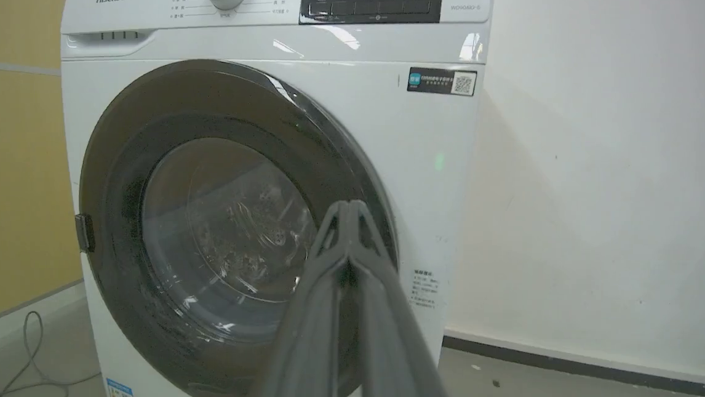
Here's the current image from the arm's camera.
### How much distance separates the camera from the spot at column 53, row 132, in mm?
It's about 862 mm away.

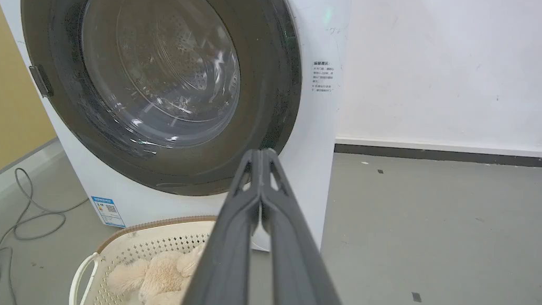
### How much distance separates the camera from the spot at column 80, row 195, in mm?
It's about 882 mm away.

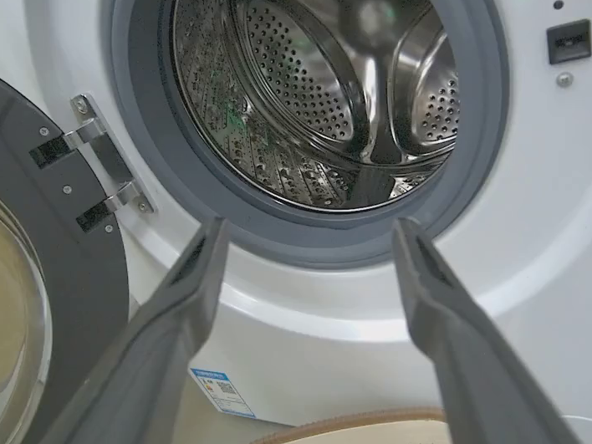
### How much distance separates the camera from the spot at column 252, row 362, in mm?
It's about 546 mm away.

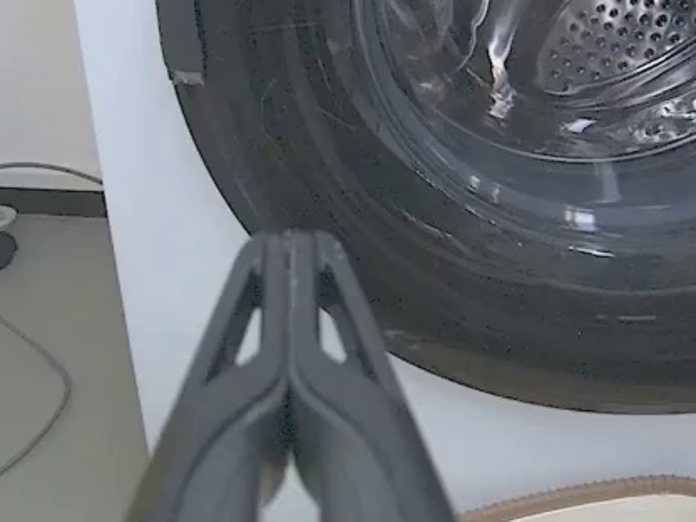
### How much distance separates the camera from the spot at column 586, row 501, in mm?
It's about 569 mm away.

